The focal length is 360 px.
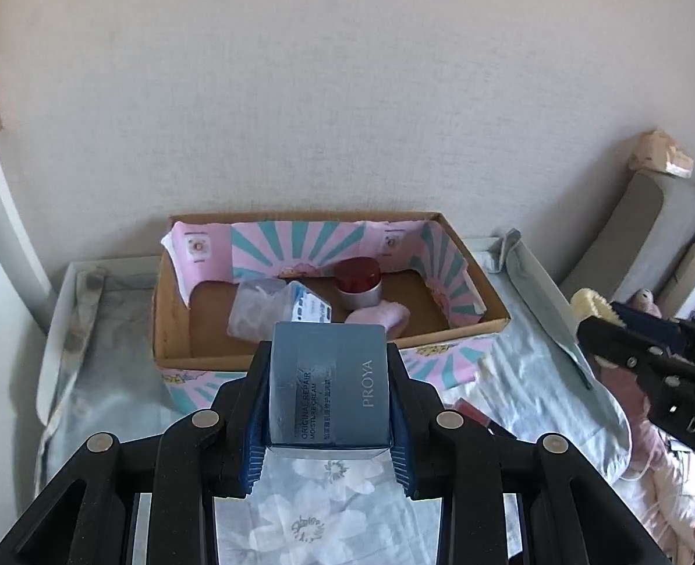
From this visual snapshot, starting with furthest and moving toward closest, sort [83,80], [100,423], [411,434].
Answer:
[100,423] > [83,80] > [411,434]

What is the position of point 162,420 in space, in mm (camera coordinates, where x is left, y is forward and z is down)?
(175, 291, 132)

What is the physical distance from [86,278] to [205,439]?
0.354 meters

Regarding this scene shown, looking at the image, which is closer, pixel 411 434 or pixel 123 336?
pixel 411 434

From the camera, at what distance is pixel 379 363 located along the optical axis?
10.9cm

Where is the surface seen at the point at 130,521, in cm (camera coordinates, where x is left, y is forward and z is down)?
(5.0, 5.8, 5.6)

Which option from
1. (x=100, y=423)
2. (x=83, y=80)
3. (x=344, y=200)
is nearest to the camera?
(x=83, y=80)

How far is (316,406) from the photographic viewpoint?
0.328 feet

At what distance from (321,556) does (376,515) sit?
0.063 metres

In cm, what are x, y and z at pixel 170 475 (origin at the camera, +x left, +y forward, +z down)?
(3.6, 5.9, 4.0)

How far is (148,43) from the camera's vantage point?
0.196 meters

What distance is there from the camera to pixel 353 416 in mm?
99

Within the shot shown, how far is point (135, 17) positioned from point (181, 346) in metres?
0.291

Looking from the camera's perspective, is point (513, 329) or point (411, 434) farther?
point (513, 329)

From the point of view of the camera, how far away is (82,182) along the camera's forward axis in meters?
0.248

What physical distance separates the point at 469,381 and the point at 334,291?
0.195m

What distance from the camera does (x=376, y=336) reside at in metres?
0.115

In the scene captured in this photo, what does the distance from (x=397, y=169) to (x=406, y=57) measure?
126 mm

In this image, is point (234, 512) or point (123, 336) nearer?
point (234, 512)

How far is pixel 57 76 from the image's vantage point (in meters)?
0.173

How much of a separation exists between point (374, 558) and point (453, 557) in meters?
0.272

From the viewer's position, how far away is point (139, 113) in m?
0.234

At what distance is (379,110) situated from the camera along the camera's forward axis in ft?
1.051
